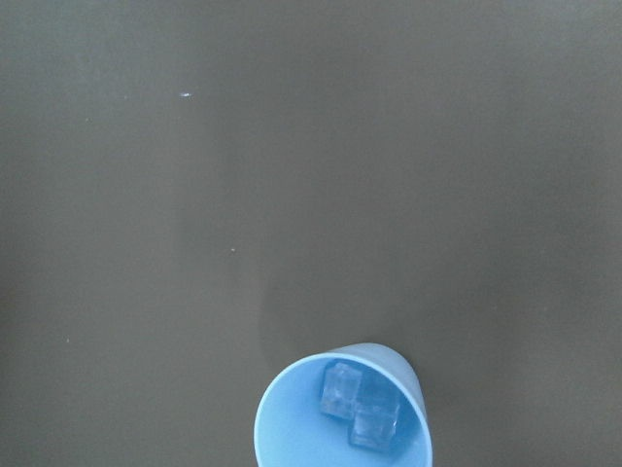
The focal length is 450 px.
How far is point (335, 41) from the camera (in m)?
0.29
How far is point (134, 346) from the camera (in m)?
0.32
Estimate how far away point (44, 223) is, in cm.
35.4
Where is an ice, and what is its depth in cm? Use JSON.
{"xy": [342, 378], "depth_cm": 27.0}
